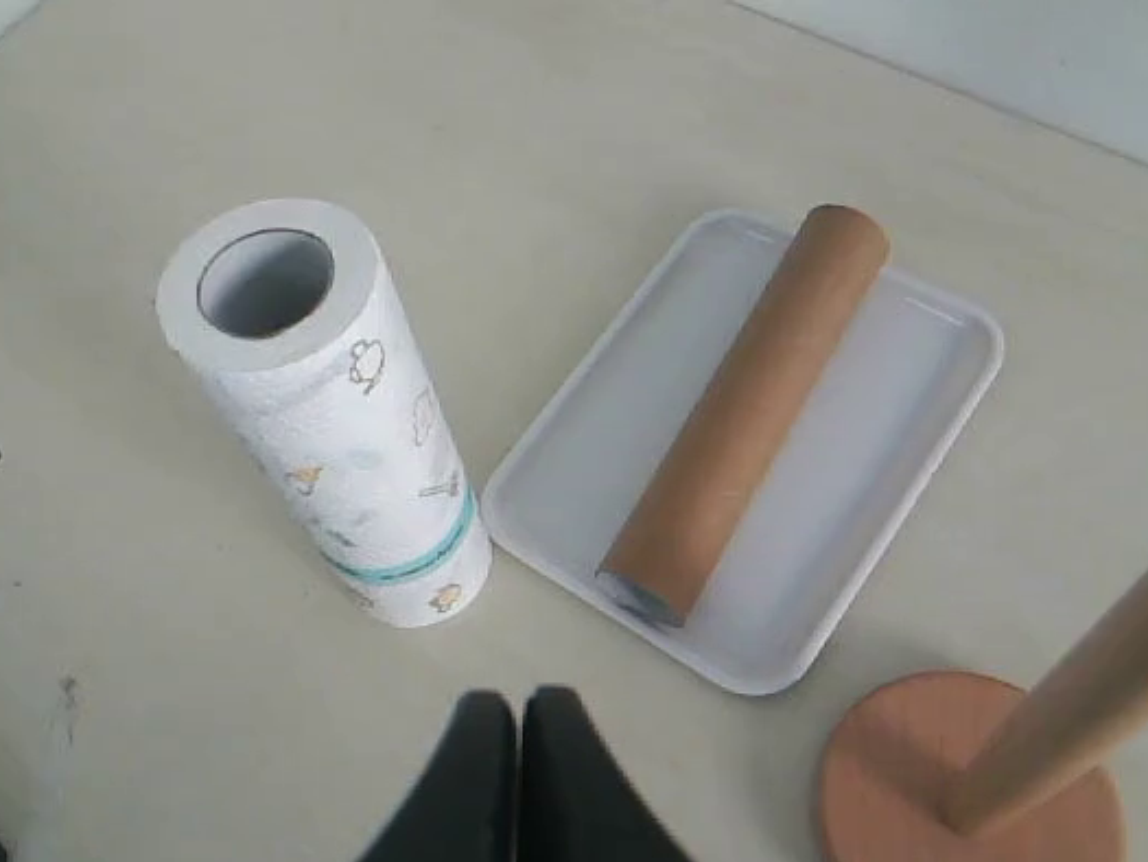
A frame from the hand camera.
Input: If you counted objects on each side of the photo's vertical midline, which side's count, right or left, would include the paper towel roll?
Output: left
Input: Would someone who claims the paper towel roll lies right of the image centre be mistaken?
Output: yes
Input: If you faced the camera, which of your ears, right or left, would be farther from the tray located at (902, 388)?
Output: right
